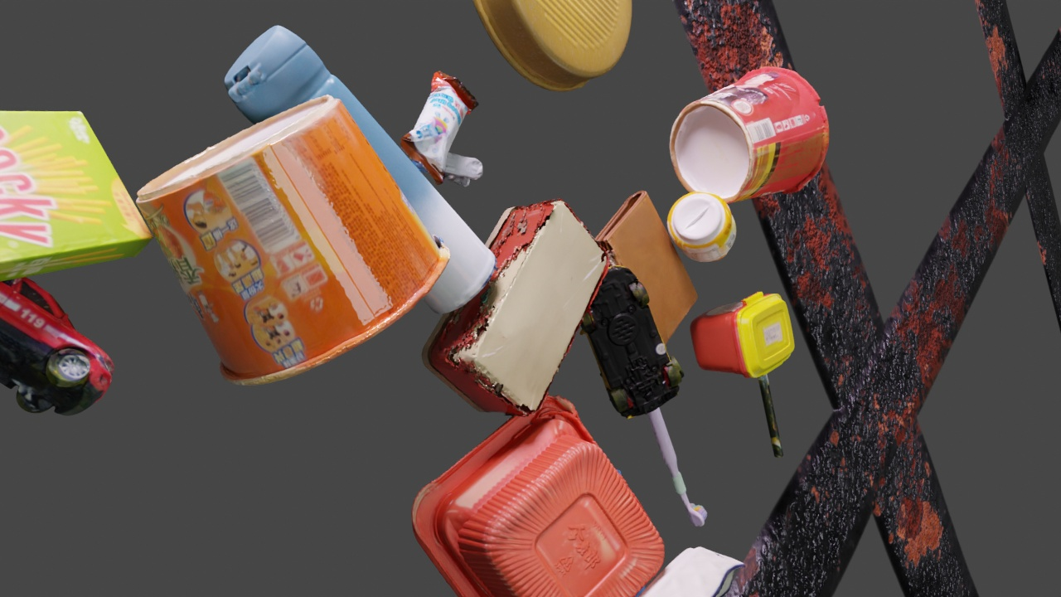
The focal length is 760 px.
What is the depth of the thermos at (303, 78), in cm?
52.8
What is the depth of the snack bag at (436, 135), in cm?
58.4
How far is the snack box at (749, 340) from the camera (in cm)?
80.8
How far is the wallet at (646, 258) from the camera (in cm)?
74.8
